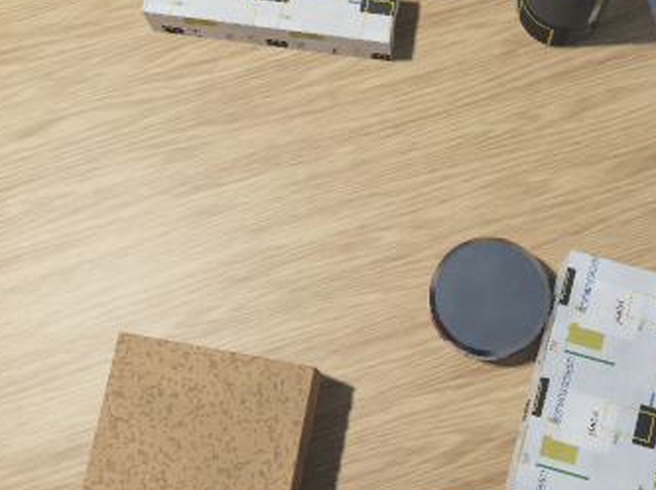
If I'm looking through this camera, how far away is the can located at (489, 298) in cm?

75.2 cm

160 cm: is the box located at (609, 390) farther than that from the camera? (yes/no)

no

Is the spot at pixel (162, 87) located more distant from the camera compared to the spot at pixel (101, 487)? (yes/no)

yes

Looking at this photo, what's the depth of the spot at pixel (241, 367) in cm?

73.2 cm

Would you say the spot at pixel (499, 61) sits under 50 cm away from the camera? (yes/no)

no

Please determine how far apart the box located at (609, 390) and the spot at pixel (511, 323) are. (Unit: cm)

8.2 cm

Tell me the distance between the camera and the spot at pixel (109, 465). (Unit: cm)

72.7 cm

